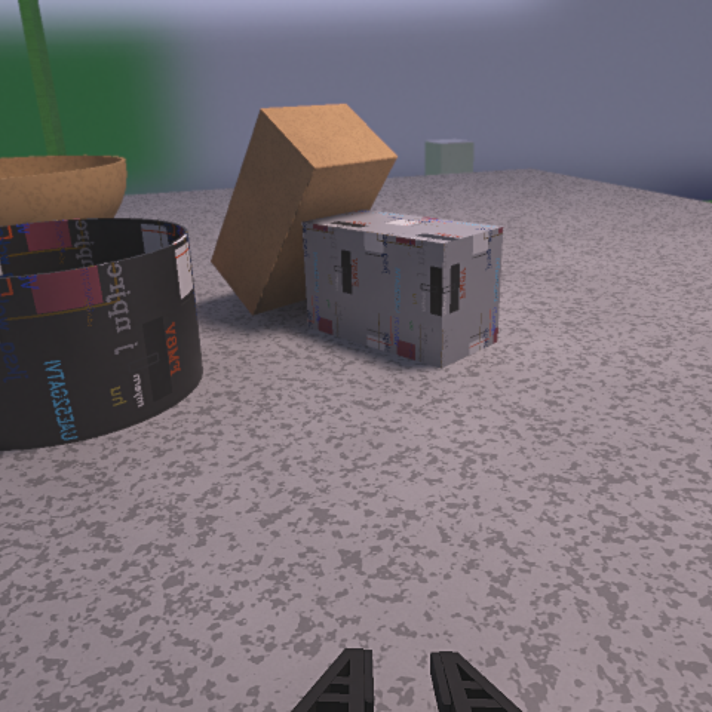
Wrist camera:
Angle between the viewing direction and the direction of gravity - 69°
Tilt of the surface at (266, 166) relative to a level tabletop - 90°
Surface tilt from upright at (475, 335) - 0°
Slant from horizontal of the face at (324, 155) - 35°
